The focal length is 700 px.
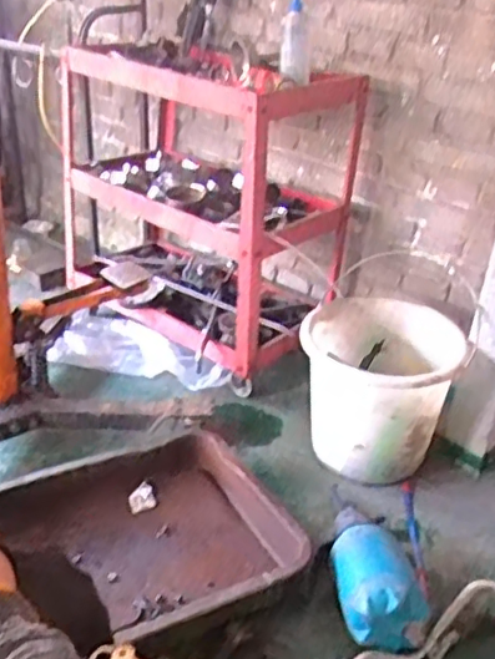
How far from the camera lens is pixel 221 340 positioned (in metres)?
1.82

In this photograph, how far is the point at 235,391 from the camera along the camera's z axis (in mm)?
1800

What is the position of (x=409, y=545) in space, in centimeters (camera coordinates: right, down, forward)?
(32.0, 42.6, 138.8)

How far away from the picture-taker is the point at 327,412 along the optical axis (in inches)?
60.95

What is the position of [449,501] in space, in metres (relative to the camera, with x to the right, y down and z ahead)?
(0.444, 0.379, 1.553)

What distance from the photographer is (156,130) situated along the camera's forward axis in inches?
90.32

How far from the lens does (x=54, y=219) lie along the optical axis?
284.1cm

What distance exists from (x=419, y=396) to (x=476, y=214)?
0.47m

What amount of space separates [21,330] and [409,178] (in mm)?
999

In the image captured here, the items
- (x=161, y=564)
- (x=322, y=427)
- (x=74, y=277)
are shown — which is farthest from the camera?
(x=74, y=277)

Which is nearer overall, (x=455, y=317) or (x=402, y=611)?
(x=402, y=611)

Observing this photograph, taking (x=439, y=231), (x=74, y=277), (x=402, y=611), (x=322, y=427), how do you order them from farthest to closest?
(x=74, y=277), (x=439, y=231), (x=322, y=427), (x=402, y=611)

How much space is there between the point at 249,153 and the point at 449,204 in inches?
20.95

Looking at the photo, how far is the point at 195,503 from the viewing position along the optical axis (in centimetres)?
145.3

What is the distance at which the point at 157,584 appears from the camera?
1.29m

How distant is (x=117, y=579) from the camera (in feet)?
4.10

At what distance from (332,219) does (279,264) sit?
1.122ft

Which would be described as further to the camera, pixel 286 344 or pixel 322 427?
pixel 286 344

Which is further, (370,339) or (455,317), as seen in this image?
(455,317)

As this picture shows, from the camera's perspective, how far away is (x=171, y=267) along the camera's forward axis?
225.0 centimetres

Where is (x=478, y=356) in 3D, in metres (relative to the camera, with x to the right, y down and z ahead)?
(0.496, 0.059, 1.526)

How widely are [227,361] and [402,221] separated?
1.865 feet

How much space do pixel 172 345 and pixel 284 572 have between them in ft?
2.77
